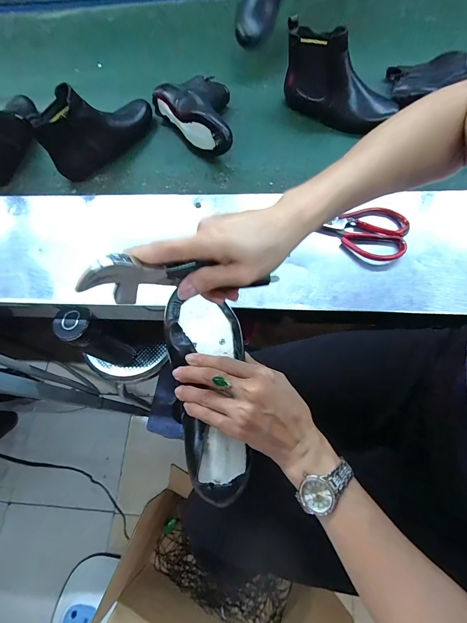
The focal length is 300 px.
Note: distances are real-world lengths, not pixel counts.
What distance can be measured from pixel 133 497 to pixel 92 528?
6.54 inches

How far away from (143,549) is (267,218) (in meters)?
1.194

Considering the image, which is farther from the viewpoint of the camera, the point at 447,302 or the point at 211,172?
the point at 211,172

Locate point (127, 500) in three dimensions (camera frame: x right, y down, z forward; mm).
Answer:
(-380, 677, 1073)

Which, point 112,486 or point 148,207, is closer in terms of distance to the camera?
point 148,207

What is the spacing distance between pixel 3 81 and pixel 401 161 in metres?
1.011

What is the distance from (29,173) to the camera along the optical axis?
2.184ft

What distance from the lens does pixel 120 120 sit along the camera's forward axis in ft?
2.052

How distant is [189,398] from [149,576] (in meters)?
1.001

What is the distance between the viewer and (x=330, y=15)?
0.868m

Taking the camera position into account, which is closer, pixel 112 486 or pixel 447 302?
pixel 447 302

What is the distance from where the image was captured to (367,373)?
1.523 feet

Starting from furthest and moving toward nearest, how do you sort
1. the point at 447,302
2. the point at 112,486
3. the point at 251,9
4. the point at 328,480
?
the point at 112,486 → the point at 251,9 → the point at 447,302 → the point at 328,480

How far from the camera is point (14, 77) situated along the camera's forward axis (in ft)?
2.587

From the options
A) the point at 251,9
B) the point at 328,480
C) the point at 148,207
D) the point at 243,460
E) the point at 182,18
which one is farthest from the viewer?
the point at 182,18

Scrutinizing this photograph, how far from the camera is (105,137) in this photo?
1.994ft

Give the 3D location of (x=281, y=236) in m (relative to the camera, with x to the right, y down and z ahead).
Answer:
(0.040, -0.062, 0.247)

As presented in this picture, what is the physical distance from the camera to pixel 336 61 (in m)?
0.579

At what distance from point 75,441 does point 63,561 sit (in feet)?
1.256

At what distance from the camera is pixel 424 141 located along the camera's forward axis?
259 millimetres

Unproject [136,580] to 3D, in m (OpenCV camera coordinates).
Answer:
(-0.290, 0.801, 0.891)

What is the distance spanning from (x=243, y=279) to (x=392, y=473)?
369 mm

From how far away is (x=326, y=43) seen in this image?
0.559 m
